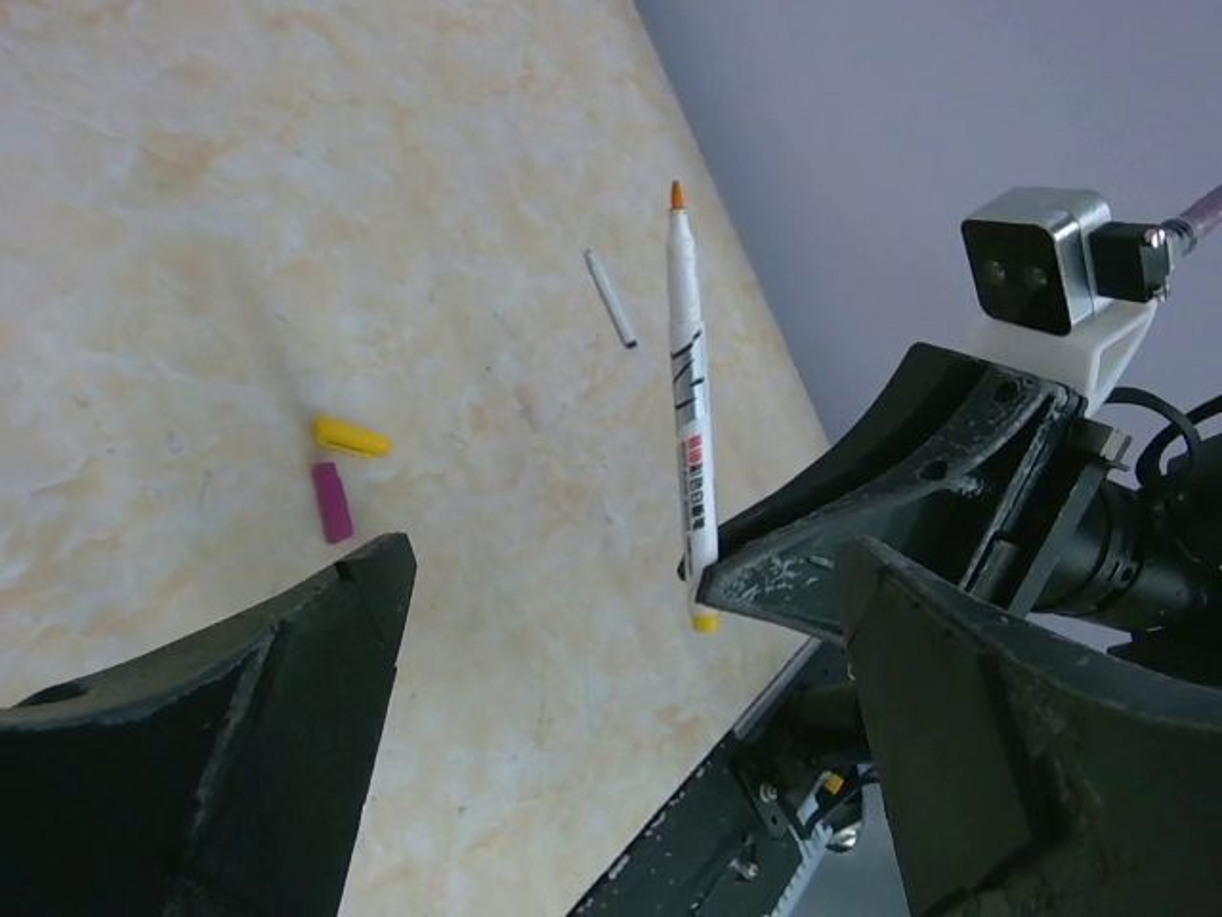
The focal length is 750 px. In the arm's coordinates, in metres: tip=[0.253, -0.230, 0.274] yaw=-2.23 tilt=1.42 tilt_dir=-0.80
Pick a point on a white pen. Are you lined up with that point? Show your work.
White pen: pixel (690, 348)
Going straight down, the gripper lands at: (226, 715)
Error right in the image ≈ 0.028 m
Error up in the image ≈ 0.068 m
Image right, in the arm's axes = (cos(yaw), sin(yaw)) = (cos(-2.23), sin(-2.23)) = (-0.612, -0.790)
Image up, in the arm's axes = (-sin(yaw), cos(yaw)) = (0.790, -0.612)
Move = error right × image right + error up × image up = 0.028 × (-0.612, -0.790) + 0.068 × (0.790, -0.612) = (0.037, -0.064) m
Goal = tip + move = (0.253, -0.230) + (0.037, -0.064) = (0.290, -0.294) m
Distance to move = √(0.037² + (-0.064)²) = 0.074 m
Lined up (within 0.02 m)? 0.074 ≥ 0.02, so no
